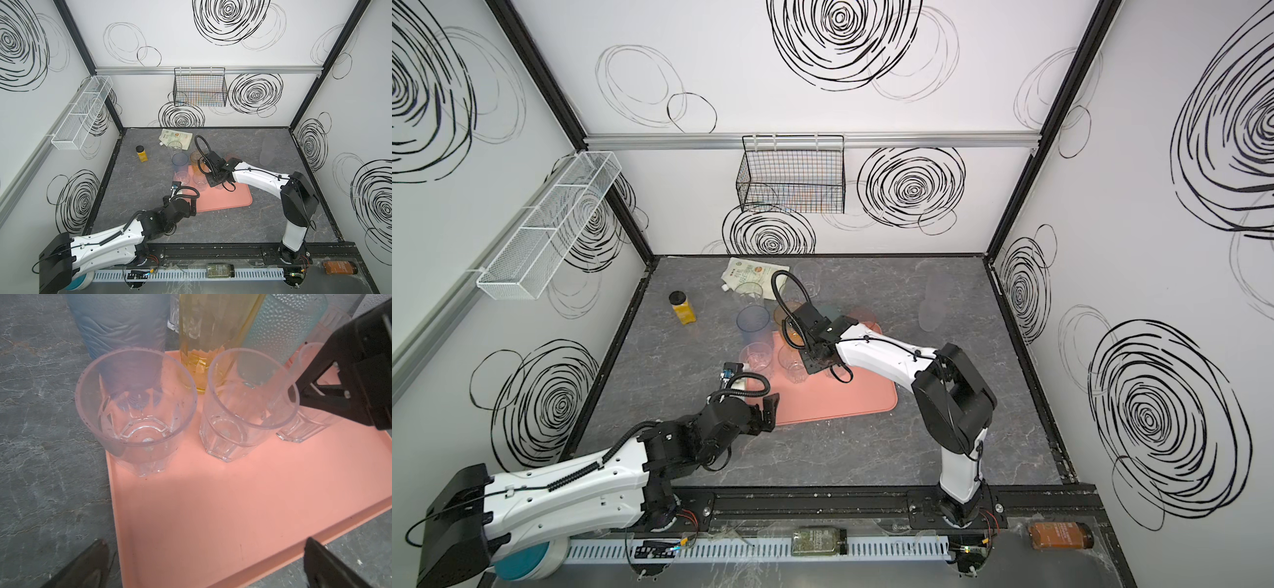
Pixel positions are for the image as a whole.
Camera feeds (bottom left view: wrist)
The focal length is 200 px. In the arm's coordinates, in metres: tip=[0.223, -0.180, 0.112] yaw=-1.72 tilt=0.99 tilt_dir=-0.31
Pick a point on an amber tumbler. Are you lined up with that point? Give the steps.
Amber tumbler: pixel (219, 307)
Going straight down, the gripper lands at: (177, 551)
Offset right in the picture ≈ 0.011 m
Offset up in the picture ≈ 0.163 m
Picture right, in the arm's axes = (cos(yaw), sin(yaw)) = (cos(-1.72), sin(-1.72)) = (-0.149, -0.989)
Picture up, in the arm's axes = (-sin(yaw), cos(yaw)) = (0.989, -0.149)
Move = offset right · picture right + offset up · picture up = 0.011 · (-0.149, -0.989) + 0.163 · (0.989, -0.149) = (0.160, -0.035) m
Target = tip + move = (0.223, -0.180) + (0.160, -0.035) = (0.383, -0.215) m
Distance to move = √(0.160² + (-0.035)²) = 0.164 m
Lined up (within 0.02 m)? 0.164 ≥ 0.02, so no
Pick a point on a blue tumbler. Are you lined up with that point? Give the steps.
Blue tumbler: pixel (114, 305)
Going straight down, the gripper lands at: (177, 551)
Offset right in the picture ≈ -0.064 m
Offset up in the picture ≈ 0.132 m
Picture right, in the arm's axes = (cos(yaw), sin(yaw)) = (cos(-1.72), sin(-1.72)) = (-0.149, -0.989)
Picture up, in the arm's axes = (-sin(yaw), cos(yaw)) = (0.989, -0.149)
Move = offset right · picture right + offset up · picture up = -0.064 · (-0.149, -0.989) + 0.132 · (0.989, -0.149) = (0.140, 0.044) m
Target = tip + move = (0.223, -0.180) + (0.140, 0.044) = (0.363, -0.136) m
Distance to move = √(0.140² + 0.044²) = 0.147 m
Lined up (within 0.02 m)? 0.147 ≥ 0.02, so no
